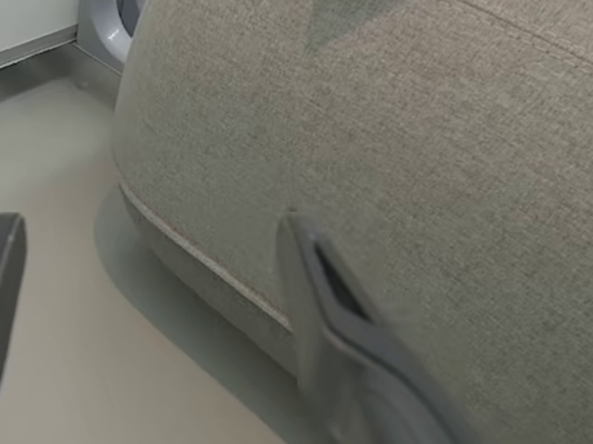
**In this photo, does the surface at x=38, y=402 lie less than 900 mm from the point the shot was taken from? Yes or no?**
yes

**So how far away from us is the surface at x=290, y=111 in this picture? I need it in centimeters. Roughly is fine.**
34 cm

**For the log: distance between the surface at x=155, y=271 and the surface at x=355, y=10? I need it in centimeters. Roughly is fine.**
32 cm

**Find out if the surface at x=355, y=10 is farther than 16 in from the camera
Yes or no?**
no

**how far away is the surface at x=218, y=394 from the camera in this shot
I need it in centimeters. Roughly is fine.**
50 cm

